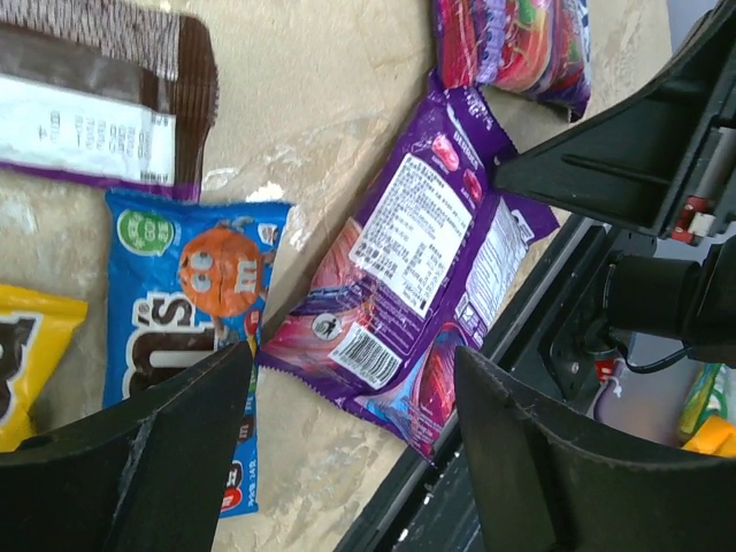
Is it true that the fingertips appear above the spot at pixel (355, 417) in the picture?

Yes.

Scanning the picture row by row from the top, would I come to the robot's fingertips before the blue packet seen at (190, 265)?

No.

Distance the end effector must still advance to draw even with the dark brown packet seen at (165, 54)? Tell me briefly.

Estimated 0.067 metres.

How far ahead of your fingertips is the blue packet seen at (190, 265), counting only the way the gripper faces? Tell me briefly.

Around 0.021 metres to go.

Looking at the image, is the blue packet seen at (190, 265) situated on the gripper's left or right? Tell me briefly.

Confirmed: left.

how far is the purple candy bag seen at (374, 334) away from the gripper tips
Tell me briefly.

Something like 0.043 metres.

